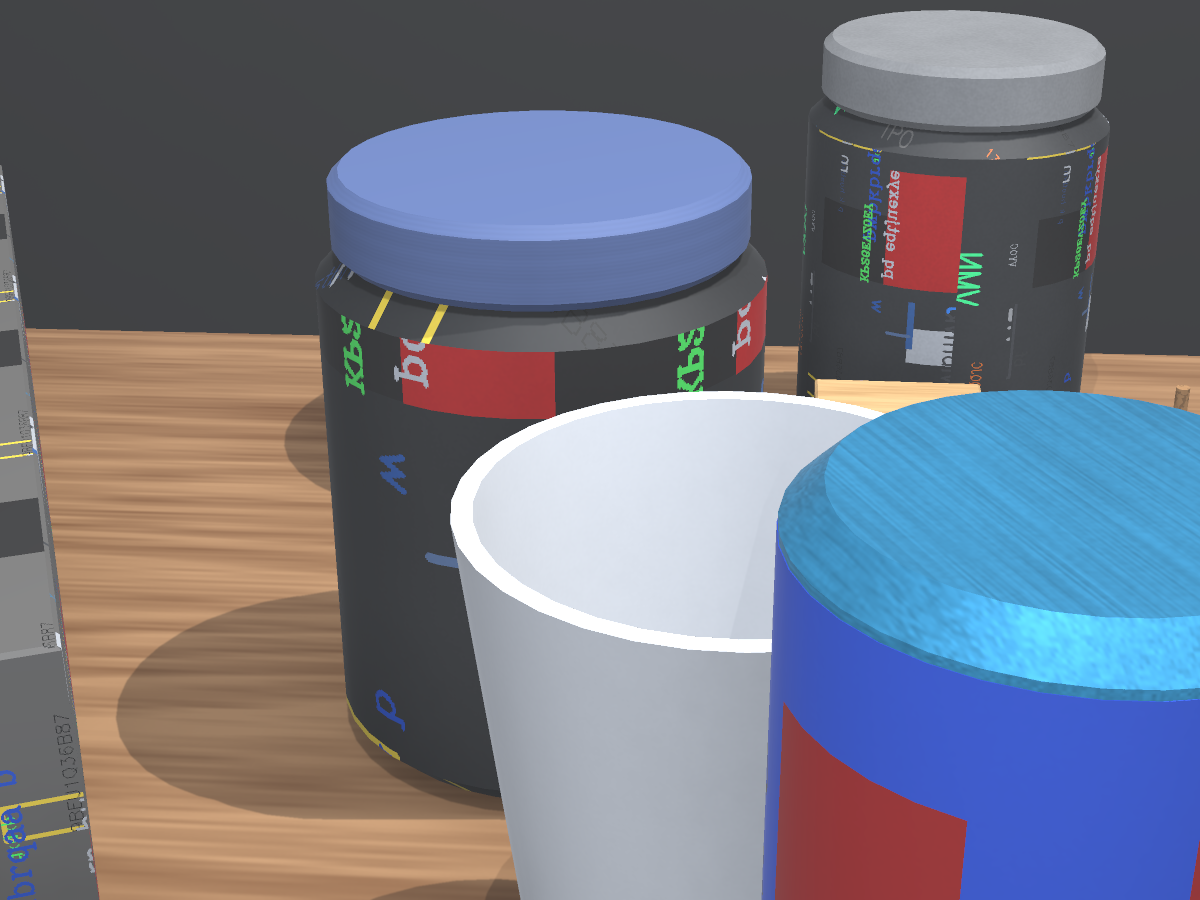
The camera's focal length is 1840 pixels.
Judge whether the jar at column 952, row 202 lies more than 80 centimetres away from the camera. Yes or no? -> No
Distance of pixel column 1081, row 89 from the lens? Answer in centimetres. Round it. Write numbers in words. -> Forty-three centimetres
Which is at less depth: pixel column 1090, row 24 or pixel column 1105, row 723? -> Pixel column 1105, row 723
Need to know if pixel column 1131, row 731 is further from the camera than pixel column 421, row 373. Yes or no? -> No
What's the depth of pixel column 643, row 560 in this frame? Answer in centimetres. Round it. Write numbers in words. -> Twenty-nine centimetres
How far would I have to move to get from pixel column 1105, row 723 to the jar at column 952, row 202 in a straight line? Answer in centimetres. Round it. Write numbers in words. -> Thirty centimetres
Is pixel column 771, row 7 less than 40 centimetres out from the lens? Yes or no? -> No
